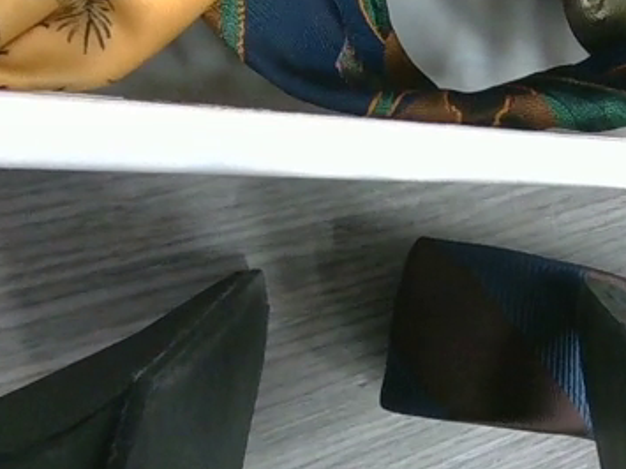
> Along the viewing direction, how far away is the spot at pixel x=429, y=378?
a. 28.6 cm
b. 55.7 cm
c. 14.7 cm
c.
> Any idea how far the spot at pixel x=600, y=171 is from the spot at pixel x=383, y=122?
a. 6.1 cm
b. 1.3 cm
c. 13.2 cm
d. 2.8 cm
d.
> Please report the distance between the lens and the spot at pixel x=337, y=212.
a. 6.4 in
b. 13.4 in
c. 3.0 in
a.
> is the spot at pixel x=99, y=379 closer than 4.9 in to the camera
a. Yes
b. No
a.
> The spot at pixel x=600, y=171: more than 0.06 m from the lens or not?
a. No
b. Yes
b.
